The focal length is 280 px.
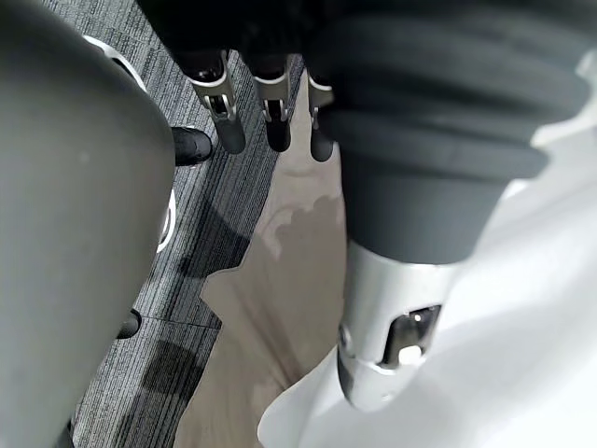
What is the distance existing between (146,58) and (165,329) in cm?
58.2

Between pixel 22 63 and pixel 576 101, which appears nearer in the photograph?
pixel 576 101

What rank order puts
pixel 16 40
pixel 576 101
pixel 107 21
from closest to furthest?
pixel 576 101 → pixel 16 40 → pixel 107 21

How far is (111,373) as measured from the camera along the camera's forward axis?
0.641 meters

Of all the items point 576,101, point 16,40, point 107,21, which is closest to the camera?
point 576,101

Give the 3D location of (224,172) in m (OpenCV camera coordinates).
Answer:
(-0.182, -0.134, 0.625)

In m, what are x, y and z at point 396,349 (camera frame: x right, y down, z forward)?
(0.024, 0.030, 0.073)

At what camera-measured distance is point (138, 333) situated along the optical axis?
64.9 cm

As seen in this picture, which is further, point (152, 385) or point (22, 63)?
point (152, 385)

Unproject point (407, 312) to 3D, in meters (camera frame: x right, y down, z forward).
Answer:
(0.024, 0.019, 0.067)

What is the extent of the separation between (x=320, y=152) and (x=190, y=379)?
2.415 feet

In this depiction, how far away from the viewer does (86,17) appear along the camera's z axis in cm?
54.0

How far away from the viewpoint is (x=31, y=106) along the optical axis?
0.389 feet

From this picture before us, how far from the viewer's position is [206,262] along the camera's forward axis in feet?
2.138

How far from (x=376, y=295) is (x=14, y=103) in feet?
0.520

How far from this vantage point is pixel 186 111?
1.951 ft

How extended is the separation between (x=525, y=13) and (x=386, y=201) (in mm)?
33

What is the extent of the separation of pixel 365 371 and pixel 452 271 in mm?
38

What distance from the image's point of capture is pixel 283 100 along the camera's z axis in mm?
154

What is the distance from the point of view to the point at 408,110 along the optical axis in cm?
4.8

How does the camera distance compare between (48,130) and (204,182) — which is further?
(204,182)

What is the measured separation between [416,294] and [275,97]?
0.129 m

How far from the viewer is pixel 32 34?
0.380ft
